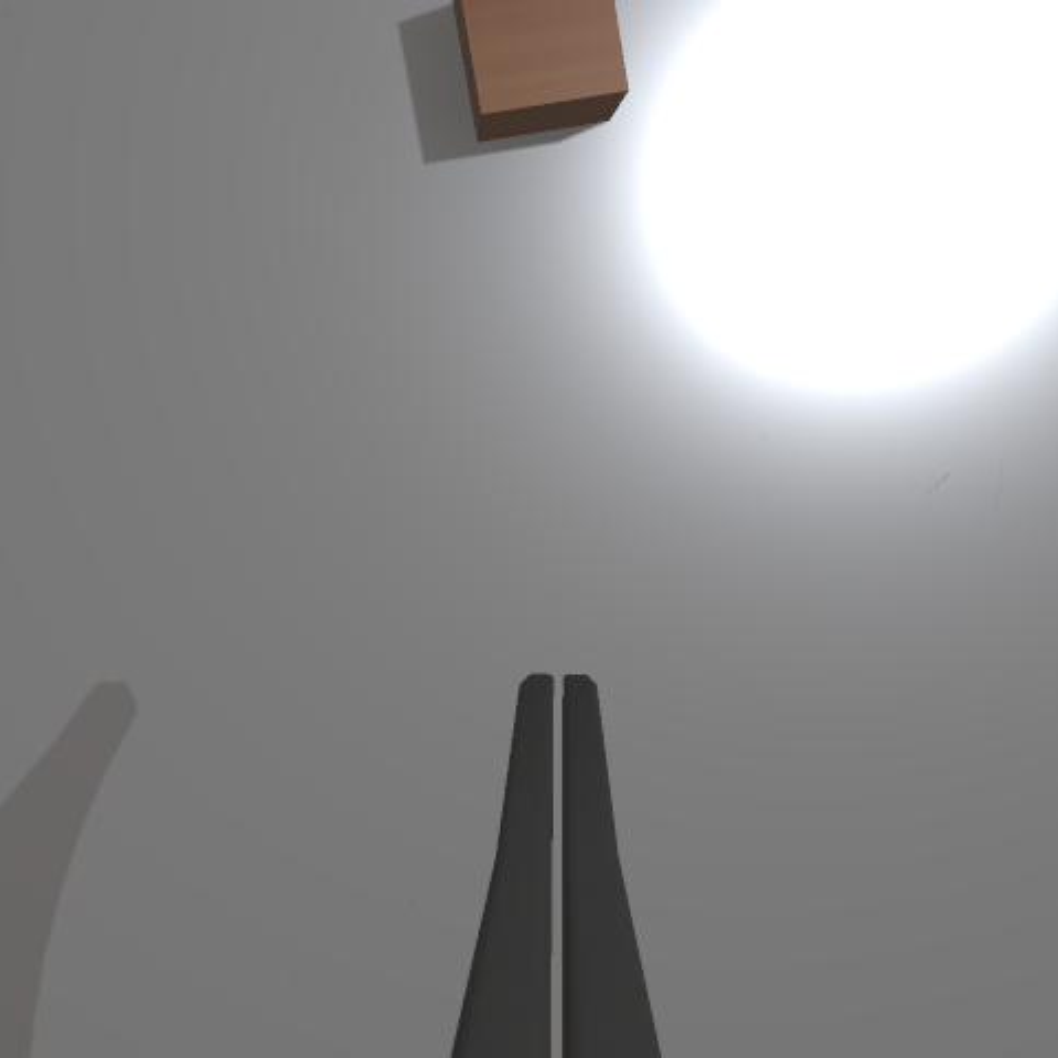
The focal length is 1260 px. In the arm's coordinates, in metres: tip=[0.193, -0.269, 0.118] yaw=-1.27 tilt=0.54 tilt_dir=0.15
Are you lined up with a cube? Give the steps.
Cube: at (541, 65)
Spot straight below the gripper: (484, 495)
Error right in the image ~ 0.010 m
Error up in the image ~ 0.086 m
Image right, in the arm's axes = (cos(yaw), sin(yaw)) = (cos(-1.27), sin(-1.27)) = (0.296, -0.955)
Image up, in the arm's axes = (-sin(yaw), cos(yaw)) = (0.955, 0.296)
Move = error right * image right + error up * image up = 0.010 * (0.296, -0.955) + 0.086 * (0.955, 0.296) = (0.085, 0.016) m
Goal = tip + move = (0.193, -0.269) + (0.085, 0.016) = (0.278, -0.253) m
Distance to move = sqrt(0.085**2 + 0.016**2) = 0.086 m
Lined up (within 0.02 m)? 0.086 >= 0.02, so no
